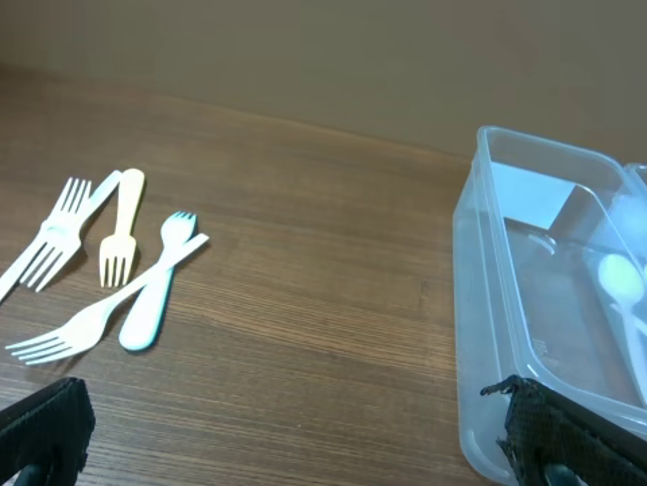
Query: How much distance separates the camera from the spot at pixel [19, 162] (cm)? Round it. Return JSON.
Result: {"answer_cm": 41}
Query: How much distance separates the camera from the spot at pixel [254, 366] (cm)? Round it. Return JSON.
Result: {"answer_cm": 28}
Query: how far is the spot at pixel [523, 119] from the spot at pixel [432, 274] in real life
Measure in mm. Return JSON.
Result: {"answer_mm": 308}
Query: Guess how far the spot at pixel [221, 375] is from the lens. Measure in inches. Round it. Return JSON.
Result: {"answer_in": 11}
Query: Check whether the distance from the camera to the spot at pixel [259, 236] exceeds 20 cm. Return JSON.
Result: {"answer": true}
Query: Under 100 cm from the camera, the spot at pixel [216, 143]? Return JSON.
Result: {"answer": true}
